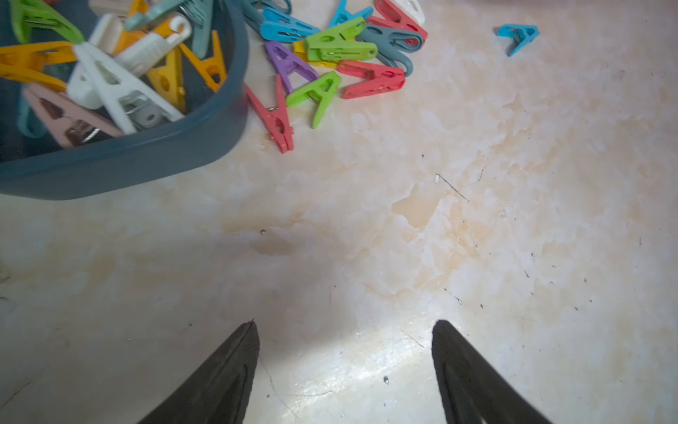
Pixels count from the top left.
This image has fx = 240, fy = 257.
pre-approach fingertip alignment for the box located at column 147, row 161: left 3.8 inches, then up 2.1 inches
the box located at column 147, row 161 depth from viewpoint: 4.7 inches
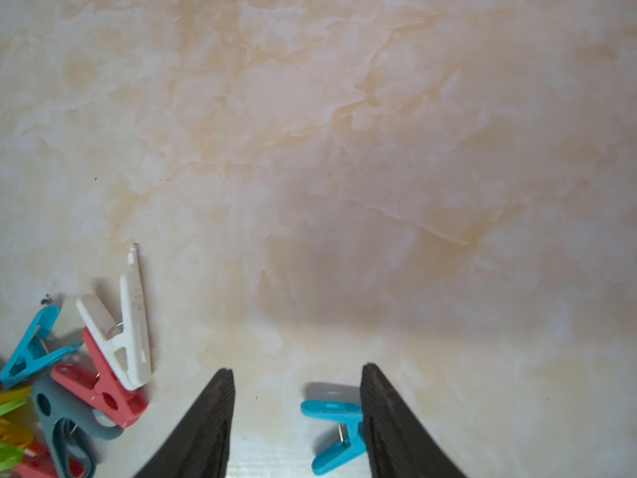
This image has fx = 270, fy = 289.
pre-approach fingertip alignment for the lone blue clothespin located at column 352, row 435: right 1.0 inches, then down 2.2 inches
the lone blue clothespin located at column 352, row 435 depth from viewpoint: 5.3 inches
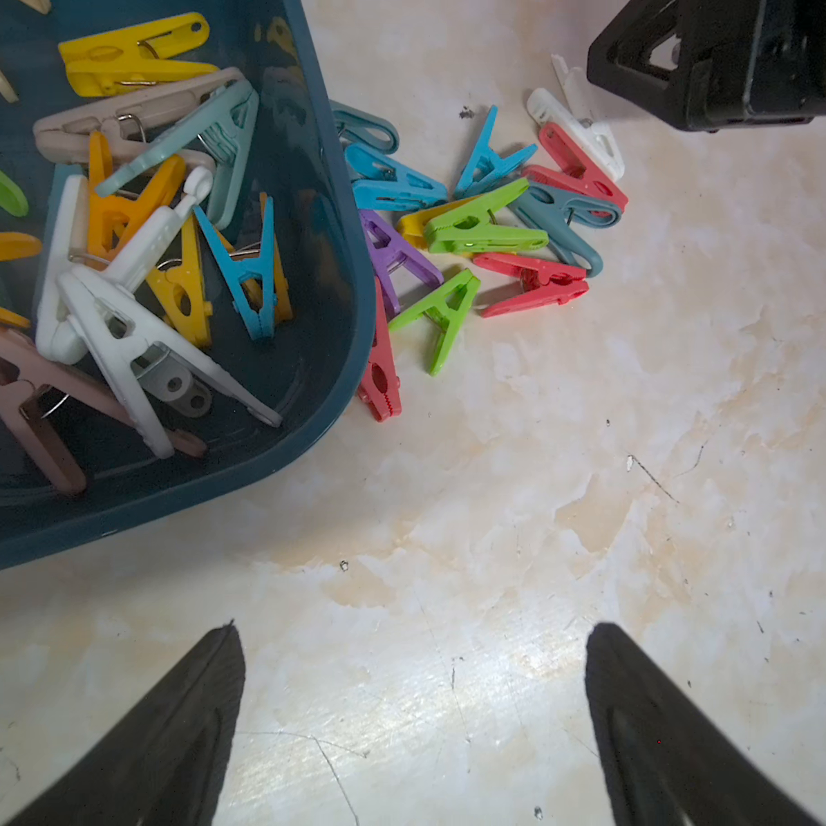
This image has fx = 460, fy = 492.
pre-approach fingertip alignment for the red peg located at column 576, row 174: right 3.4 inches, then up 3.0 inches
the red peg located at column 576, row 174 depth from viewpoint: 9.2 inches
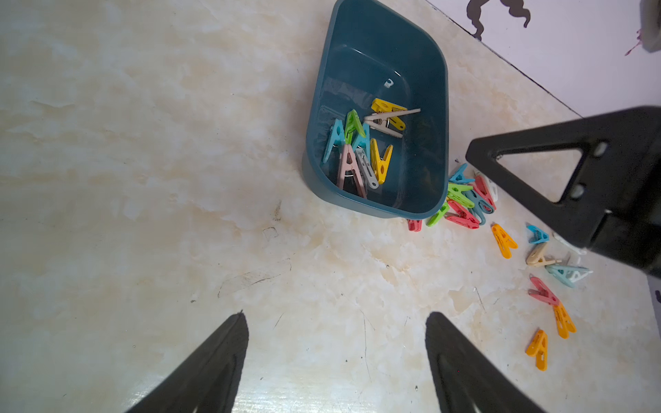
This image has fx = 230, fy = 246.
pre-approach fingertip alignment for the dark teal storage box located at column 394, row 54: right 3.5 inches, then up 4.5 inches
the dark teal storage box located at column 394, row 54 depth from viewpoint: 13.0 inches
